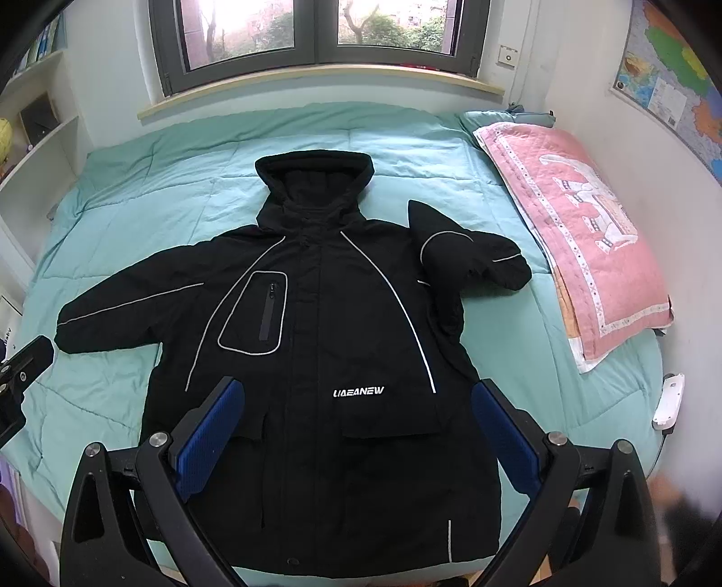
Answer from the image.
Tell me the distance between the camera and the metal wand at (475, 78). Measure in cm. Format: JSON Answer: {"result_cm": null}
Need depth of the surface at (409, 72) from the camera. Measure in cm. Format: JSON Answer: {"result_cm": 67.2}
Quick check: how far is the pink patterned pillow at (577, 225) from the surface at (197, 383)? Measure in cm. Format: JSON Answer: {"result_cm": 81.5}
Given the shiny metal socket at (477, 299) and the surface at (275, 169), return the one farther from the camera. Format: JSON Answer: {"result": null}
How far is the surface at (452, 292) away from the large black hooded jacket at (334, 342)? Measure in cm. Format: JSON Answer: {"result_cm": 19.4}
